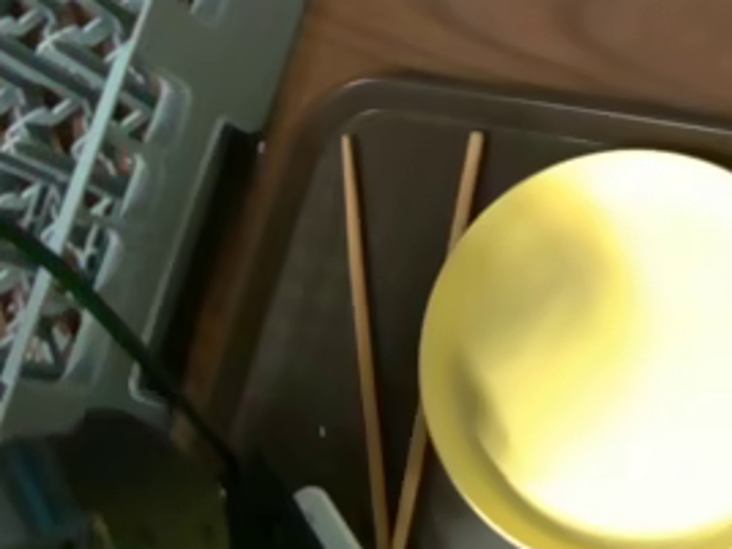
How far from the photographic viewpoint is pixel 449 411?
41.3 centimetres

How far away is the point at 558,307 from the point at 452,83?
0.136 m

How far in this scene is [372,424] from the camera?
433 millimetres

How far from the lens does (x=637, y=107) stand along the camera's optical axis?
0.417 meters

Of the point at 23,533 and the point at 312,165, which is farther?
the point at 312,165

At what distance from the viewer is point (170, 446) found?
0.949 ft

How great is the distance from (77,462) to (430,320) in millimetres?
202

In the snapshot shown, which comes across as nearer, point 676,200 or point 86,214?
point 676,200

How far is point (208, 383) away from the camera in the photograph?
48.1 cm

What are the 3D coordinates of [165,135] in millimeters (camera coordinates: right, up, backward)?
(-96, 68, -454)

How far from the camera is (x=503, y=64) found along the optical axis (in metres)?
0.454

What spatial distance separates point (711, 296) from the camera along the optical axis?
377 millimetres

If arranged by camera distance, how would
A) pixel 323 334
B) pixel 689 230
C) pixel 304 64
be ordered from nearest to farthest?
pixel 689 230 → pixel 323 334 → pixel 304 64

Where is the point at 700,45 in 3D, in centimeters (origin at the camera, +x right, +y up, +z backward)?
(16.2, 11.2, -41.1)

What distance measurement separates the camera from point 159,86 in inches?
17.53

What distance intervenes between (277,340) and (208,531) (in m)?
0.200

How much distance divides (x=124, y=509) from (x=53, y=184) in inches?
12.85

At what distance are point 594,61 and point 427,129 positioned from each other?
0.092m

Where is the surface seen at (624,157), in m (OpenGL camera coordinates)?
(0.119, 0.054, -0.396)

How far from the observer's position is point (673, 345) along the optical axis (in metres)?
0.380

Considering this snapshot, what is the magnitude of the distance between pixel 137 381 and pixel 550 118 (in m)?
0.244

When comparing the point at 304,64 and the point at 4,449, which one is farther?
the point at 304,64

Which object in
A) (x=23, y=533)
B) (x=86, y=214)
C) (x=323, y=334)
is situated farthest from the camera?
(x=323, y=334)
